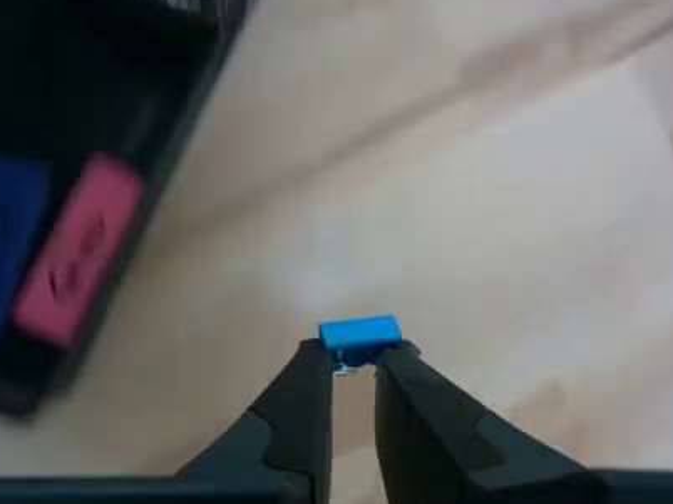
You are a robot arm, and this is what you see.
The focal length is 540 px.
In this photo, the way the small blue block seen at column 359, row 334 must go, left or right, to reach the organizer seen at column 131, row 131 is left.
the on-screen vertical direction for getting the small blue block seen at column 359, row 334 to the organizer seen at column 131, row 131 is up
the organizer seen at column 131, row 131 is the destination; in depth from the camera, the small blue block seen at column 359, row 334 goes farther
